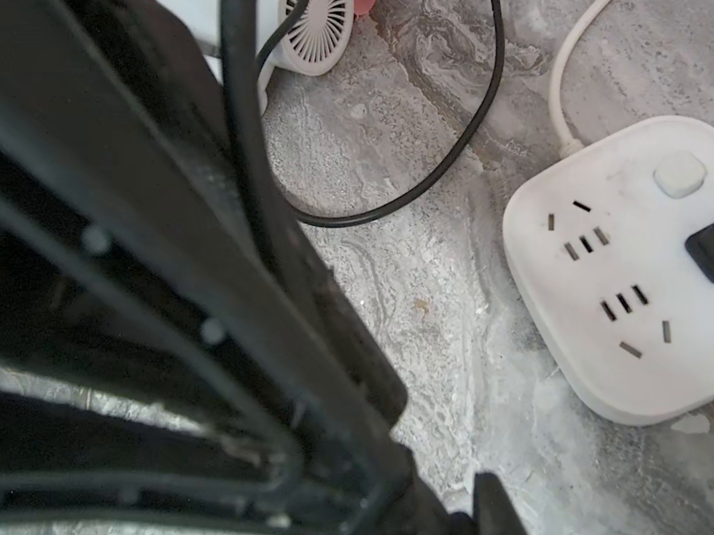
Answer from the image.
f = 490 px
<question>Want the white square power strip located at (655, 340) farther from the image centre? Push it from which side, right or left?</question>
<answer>left</answer>
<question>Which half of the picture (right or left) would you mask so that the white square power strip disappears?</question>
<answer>right</answer>
